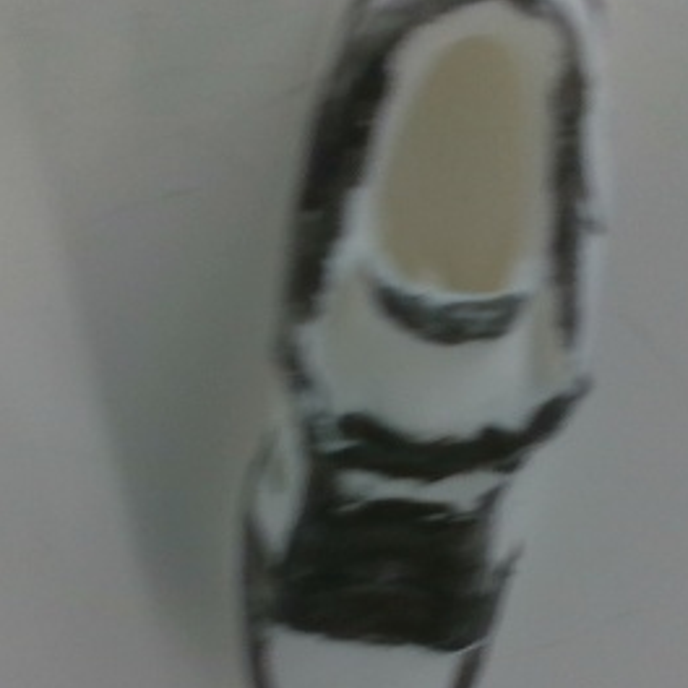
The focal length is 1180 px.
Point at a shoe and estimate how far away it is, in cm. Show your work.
Location: (420, 540)
Endpoints: (278, 353), (575, 406)
Span in the image = √((575 − 278)² + (406 − 353)²) = 302 px
Actual span ≈ 5.1 cm
Depth = focal length × actual span / span in the image = 1180 × 5.1 / 302 = 19.9 cm
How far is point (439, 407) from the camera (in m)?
0.19
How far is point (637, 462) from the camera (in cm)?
24.5
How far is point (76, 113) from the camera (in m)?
0.23
